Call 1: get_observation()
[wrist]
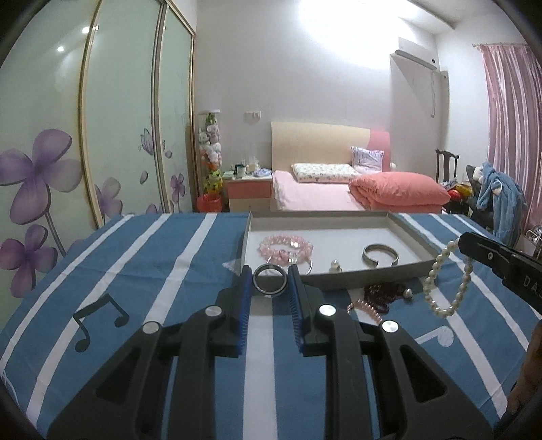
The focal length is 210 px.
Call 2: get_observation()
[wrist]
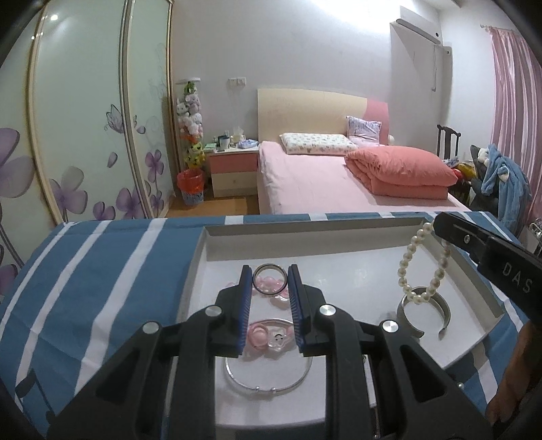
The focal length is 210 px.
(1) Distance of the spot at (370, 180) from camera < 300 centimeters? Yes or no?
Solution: Yes
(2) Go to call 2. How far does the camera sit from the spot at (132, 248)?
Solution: Around 25.0 centimeters
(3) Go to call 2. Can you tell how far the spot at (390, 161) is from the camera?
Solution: Around 101.4 centimeters
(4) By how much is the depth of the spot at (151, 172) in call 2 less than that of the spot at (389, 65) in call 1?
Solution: 34.3 centimeters
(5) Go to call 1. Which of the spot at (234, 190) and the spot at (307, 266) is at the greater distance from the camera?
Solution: The spot at (234, 190)
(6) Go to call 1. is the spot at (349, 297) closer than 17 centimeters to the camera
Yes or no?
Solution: No
